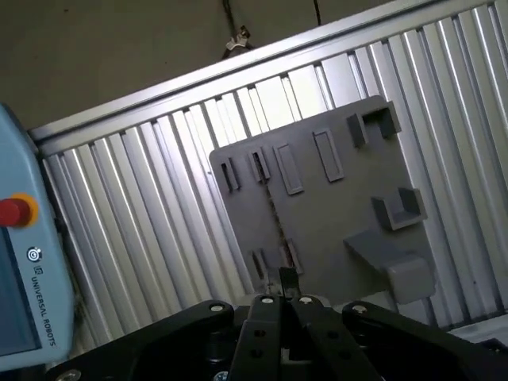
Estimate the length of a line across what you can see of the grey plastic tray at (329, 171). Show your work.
Real size: about 19.8 cm
Opposite edges: (241, 249), (418, 190)
Apparent size = sqrt((418 - 241)^2 + (249 - 190)^2) = 187 px
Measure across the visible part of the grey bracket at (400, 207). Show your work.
Real size: about 4.9 cm
Opposite edges: (376, 216), (421, 200)
Apparent size = sqrt((421 - 376)^2 + (216 - 200)^2) = 48 px
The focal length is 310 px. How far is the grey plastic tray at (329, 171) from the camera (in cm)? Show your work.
Distance from the camera = focal length * real size / apparent size = 310 * 19.8 / 187 = 32.8 cm
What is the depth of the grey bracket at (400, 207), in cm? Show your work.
Distance from the camera = focal length * real size / apparent size = 310 * 4.9 / 48 = 31.6 cm
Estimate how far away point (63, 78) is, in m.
1.141
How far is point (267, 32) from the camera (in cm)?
111.7
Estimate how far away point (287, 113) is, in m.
0.356
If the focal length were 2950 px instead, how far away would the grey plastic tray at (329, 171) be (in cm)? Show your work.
Distance from the camera = focal length * real size / apparent size = 2950 * 19.8 / 187 = 312.4 cm
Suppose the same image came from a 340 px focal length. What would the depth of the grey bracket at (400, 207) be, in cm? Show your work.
Distance from the camera = focal length * real size / apparent size = 340 * 4.9 / 48 = 34.7 cm
